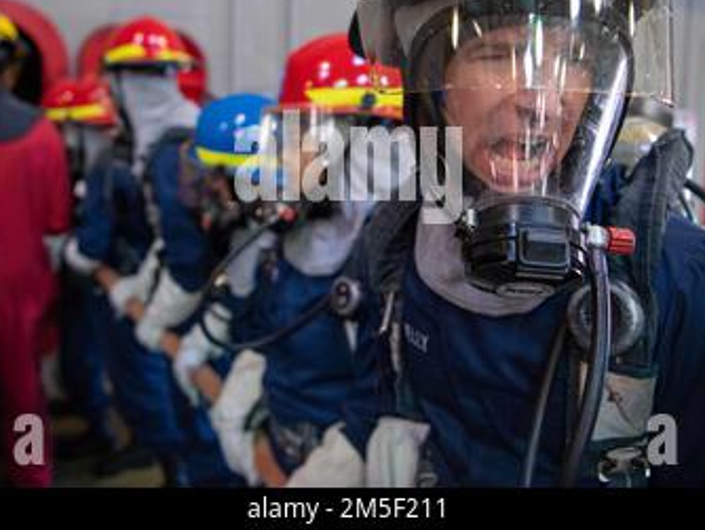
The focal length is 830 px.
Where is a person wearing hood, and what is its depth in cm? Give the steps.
Pixel: (148, 250)
Endpoints: (136, 22), (165, 482)
Span in the image = √((165 - 136)² + (482 - 22)²) = 461 px
Real span ≈ 125.3 cm
Distance = focal length · real span / span in the image = 830 · 125.3 / 461 = 225.6 cm
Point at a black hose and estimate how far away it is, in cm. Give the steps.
Pixel: (594, 366)
Endpoints: (575, 484), (604, 250)
Span in the image = √((604 - 575)² + (484 - 250)²) = 236 px
Real span ≈ 22.0 cm
Distance = focal length · real span / span in the image = 830 · 22.0 / 236 = 77.4 cm
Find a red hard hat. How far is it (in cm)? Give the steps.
Pixel: (338, 81)
Endpoints: (286, 66), (399, 96)
Span in the image = √((399 - 286)² + (96 - 66)²) = 117 px
Real span ≈ 20.9 cm
Distance = focal length · real span / span in the image = 830 · 20.9 / 117 = 148.3 cm
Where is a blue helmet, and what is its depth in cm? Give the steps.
Pixel: (226, 129)
Endpoints: (201, 163), (256, 93)
Span in the image = √((256 - 201)² + (163 - 93)²) = 89 px
Real span ≈ 17.8 cm
Distance = focal length · real span / span in the image = 830 · 17.8 / 89 = 166.0 cm
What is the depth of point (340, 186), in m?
1.377
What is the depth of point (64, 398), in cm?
298.3
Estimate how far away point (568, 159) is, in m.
0.843
